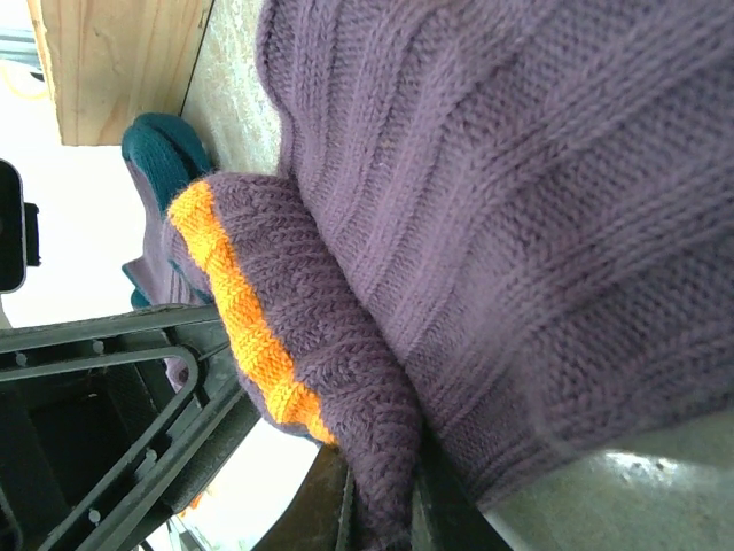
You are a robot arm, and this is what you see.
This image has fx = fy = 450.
Of the two, the spot at pixel [649, 45] and the sock at [344, 346], the one nearest the camera is the spot at pixel [649, 45].
The camera is separated from the spot at pixel [556, 510] by 73 millimetres.
The spot at pixel [280, 253] has a depth from the camera of 84 millimetres.
Of the spot at pixel [100, 130] and the spot at pixel [343, 427], the one with the larger depth is the spot at pixel [100, 130].
Of the spot at pixel [278, 503] and the spot at pixel [586, 507], the one with the larger depth is the spot at pixel [278, 503].
The spot at pixel [280, 253] and the sock at [344, 346] are 22 millimetres apart.
Taking depth into account, the spot at pixel [343, 427] and the spot at pixel [649, 45] are 64 millimetres apart.
